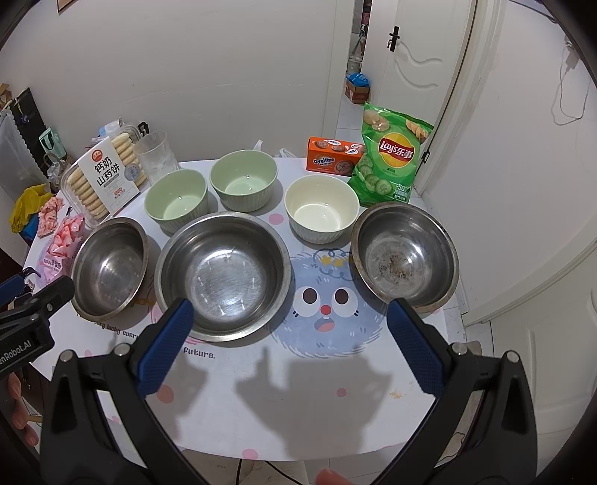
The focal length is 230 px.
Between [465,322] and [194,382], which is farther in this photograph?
[465,322]

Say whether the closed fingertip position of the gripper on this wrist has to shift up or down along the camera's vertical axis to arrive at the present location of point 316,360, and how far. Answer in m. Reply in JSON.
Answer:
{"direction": "down", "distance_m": 0.127}

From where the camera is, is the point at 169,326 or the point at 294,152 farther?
the point at 294,152

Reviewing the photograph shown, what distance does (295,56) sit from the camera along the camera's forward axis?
2.333ft

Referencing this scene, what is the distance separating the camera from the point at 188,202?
1.328 ft

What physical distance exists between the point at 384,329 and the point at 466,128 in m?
1.223

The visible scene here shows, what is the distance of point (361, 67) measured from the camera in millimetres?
2016

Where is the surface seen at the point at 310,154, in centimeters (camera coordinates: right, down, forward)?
(4.2, -15.4, 42.2)

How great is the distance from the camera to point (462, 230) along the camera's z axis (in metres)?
1.013

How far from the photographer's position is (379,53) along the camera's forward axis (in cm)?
143.0

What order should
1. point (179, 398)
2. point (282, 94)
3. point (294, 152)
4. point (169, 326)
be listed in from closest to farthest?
point (169, 326)
point (179, 398)
point (282, 94)
point (294, 152)

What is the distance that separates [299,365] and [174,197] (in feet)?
1.186

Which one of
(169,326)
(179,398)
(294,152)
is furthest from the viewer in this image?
(294,152)

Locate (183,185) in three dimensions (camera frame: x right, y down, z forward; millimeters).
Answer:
(-196, -92, 390)

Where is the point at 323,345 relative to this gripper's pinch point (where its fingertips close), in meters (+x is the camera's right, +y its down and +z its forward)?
(0.045, 0.111, 0.146)

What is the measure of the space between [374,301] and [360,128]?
201.3cm

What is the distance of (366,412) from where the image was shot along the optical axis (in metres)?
0.220

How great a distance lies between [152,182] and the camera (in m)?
0.388

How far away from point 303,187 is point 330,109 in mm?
759

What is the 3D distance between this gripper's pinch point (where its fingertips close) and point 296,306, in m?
0.188

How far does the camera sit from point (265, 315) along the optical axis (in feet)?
0.815

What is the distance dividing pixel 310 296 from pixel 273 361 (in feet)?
0.347

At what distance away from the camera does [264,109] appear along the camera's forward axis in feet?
3.002

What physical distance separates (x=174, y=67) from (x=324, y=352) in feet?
3.610

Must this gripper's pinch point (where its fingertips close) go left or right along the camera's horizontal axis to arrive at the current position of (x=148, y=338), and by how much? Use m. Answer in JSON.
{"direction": "left", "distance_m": 0.056}

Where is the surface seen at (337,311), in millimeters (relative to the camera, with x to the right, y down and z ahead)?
(67, 107, 302)
